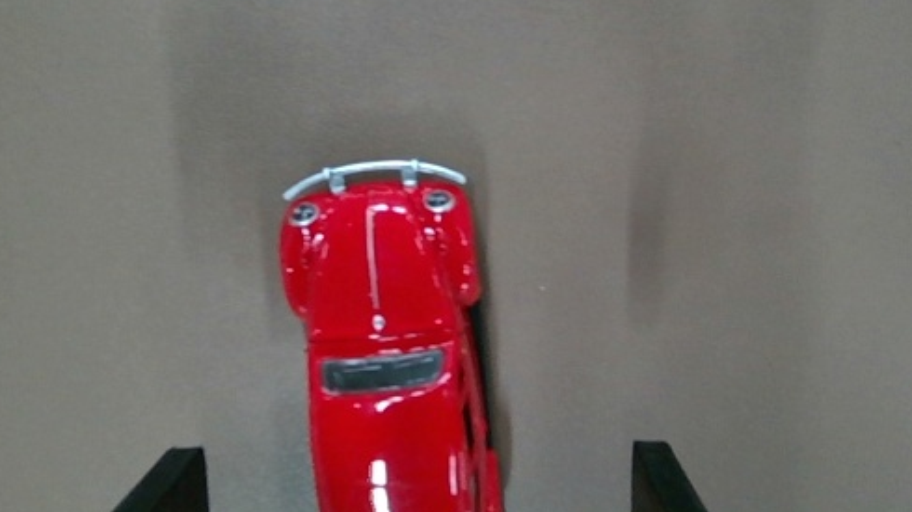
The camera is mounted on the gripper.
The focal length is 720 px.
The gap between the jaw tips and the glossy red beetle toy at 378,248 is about 5.0 centimeters.
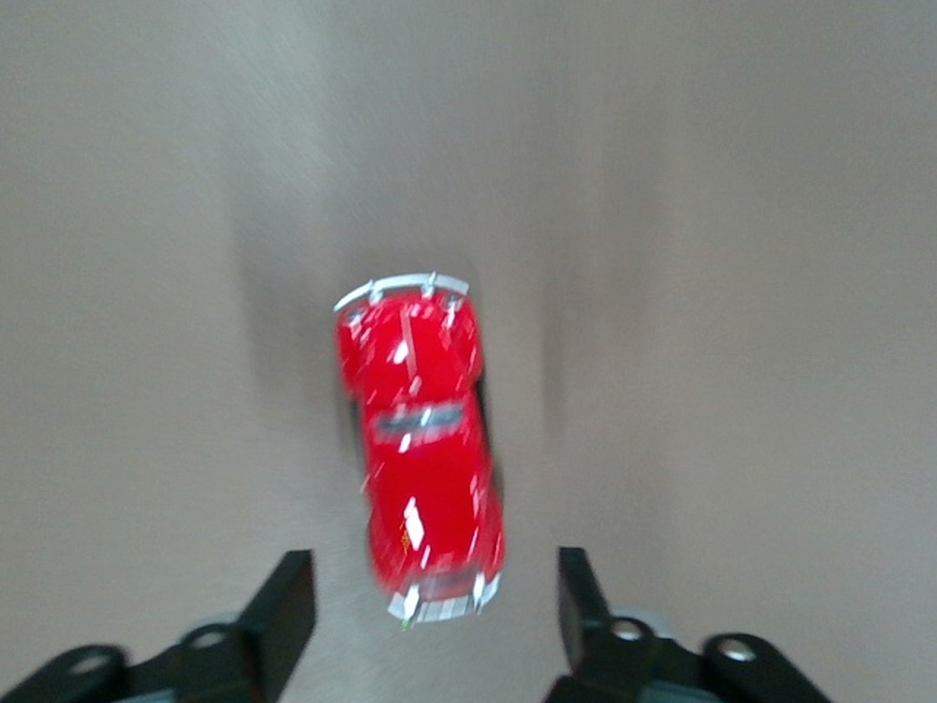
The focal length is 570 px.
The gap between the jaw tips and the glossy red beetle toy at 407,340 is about 6.8 centimeters.
